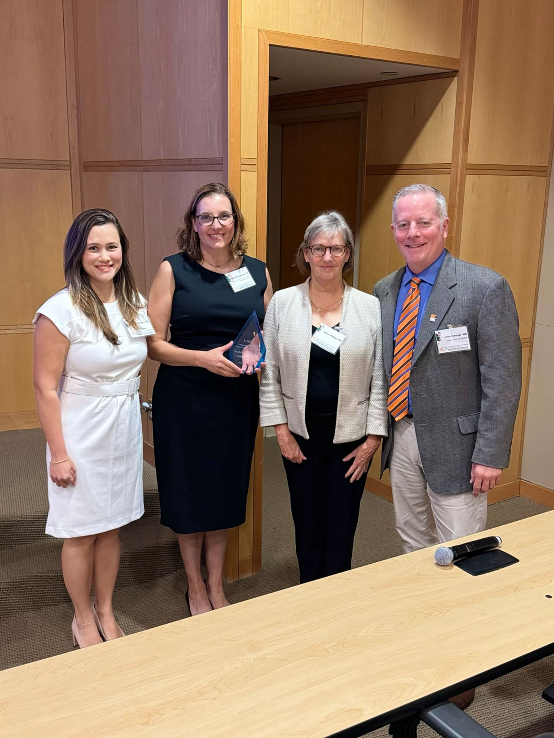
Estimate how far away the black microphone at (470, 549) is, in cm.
201.8
